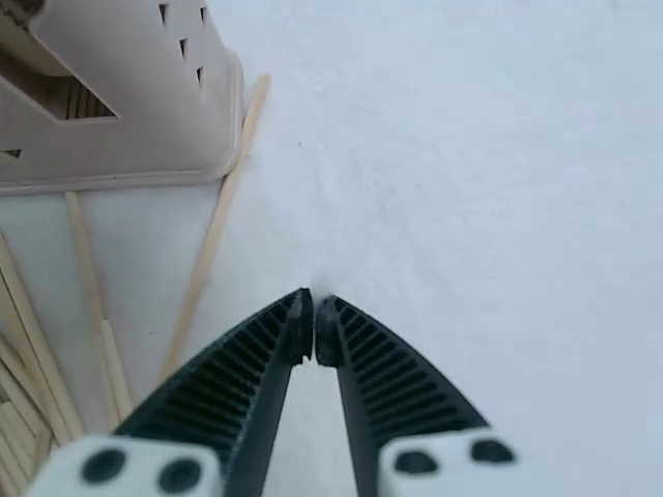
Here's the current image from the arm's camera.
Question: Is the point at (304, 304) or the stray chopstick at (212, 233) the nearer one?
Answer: Of the two, the point at (304, 304) and the stray chopstick at (212, 233), the one nearest the camera is the point at (304, 304).

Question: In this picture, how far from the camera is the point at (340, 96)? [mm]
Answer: The depth of the point at (340, 96) is 229 millimetres.

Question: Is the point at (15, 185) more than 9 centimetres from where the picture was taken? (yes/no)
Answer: Yes

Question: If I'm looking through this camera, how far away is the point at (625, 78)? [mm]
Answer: From where the picture was taken, the point at (625, 78) is about 221 millimetres away.

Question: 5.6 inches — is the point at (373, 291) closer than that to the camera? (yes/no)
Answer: No

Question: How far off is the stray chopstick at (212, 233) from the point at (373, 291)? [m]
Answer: The distance of the point at (373, 291) from the stray chopstick at (212, 233) is about 0.080 metres.

